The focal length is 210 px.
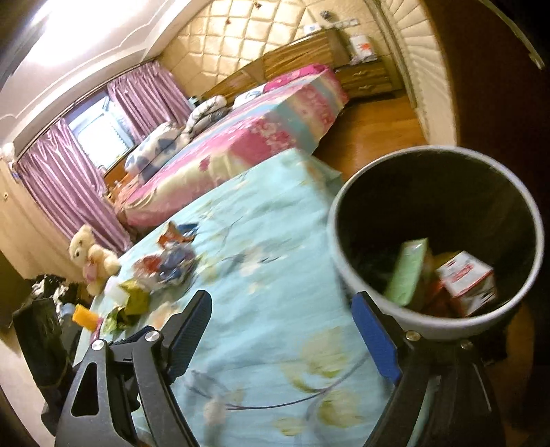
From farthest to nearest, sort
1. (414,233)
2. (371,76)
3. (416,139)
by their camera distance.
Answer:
(371,76), (416,139), (414,233)

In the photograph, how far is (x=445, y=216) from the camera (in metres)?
0.183

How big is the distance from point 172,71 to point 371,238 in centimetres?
339.9

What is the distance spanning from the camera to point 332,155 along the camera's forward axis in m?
1.164

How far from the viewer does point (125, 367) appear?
56 millimetres

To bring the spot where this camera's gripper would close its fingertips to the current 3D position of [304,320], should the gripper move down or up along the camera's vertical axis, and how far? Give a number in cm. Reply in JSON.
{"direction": "down", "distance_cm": 2.6}

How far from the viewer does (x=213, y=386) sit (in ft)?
0.462

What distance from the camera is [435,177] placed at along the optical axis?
0.168 metres

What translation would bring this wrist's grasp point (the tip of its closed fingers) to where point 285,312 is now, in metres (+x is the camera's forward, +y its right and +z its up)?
(0.036, 0.003, -0.023)

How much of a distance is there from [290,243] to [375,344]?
0.146 metres

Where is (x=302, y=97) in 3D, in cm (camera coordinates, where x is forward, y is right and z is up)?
(102.0, 13.0, 80.7)

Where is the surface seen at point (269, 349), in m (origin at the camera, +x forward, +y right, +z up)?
(0.147, -0.008, -0.085)

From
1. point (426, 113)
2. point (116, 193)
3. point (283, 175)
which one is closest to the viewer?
point (283, 175)

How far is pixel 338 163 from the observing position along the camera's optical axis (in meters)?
1.092

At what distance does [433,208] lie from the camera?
0.616 ft

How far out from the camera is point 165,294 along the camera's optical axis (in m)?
0.272

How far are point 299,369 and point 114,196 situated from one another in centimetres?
240.0

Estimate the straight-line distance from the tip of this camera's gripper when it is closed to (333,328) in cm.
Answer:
4.6

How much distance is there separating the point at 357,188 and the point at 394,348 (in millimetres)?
161

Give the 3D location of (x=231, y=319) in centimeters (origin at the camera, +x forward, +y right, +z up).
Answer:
(18.5, -4.6, -7.6)

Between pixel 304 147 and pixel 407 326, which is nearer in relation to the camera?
pixel 407 326

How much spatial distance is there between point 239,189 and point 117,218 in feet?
7.297

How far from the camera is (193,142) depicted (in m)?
1.267

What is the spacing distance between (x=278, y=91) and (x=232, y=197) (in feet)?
4.138

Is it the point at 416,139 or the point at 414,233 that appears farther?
the point at 416,139

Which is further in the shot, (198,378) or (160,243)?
(160,243)

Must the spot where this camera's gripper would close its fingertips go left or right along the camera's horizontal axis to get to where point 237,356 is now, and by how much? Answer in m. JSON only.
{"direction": "left", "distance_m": 0.036}
